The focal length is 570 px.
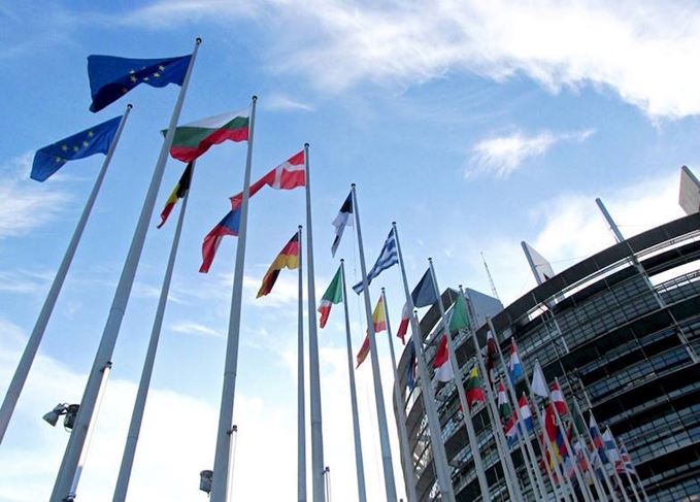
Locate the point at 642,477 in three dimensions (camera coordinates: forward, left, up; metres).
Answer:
(43.94, -22.52, -17.44)

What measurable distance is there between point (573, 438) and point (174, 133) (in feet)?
128

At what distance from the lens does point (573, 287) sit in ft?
174

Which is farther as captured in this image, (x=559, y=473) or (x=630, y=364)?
(x=630, y=364)

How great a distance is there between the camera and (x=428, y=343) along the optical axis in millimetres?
47625

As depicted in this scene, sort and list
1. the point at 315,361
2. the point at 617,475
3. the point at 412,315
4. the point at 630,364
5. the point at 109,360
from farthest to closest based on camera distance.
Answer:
the point at 630,364, the point at 617,475, the point at 412,315, the point at 315,361, the point at 109,360

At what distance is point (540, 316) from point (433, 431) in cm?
3910

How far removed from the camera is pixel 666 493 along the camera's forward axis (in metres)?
42.8

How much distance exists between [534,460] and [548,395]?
370 cm

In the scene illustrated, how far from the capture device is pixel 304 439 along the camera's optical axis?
51.3ft

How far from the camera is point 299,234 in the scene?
1972 centimetres

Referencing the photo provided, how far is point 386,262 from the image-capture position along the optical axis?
72.1ft

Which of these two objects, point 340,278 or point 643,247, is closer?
point 340,278

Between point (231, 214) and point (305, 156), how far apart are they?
4.01m

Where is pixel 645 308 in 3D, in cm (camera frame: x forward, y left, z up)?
(4834, -2504, -489)

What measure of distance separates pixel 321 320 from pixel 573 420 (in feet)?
54.8

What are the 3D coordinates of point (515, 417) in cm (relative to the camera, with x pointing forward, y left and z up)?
(2581, -750, -755)

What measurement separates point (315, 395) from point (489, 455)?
39.2 meters

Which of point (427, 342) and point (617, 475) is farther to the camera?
point (427, 342)

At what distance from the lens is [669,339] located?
4666 centimetres

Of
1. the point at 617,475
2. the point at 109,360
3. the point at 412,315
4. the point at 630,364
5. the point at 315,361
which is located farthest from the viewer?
the point at 630,364

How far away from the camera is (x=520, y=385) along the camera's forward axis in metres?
49.5

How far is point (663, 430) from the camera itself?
44.0m
